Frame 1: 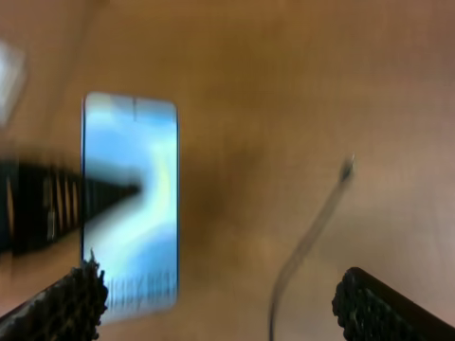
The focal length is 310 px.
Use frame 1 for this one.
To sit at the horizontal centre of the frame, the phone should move right.
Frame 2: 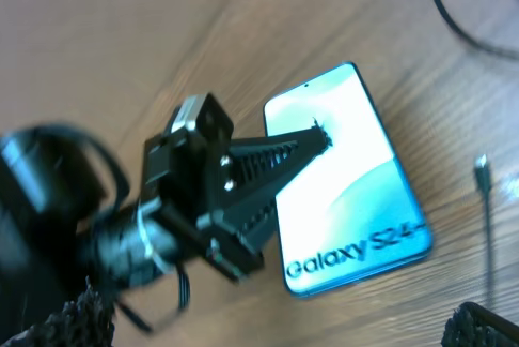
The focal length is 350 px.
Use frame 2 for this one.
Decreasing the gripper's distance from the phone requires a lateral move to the right.
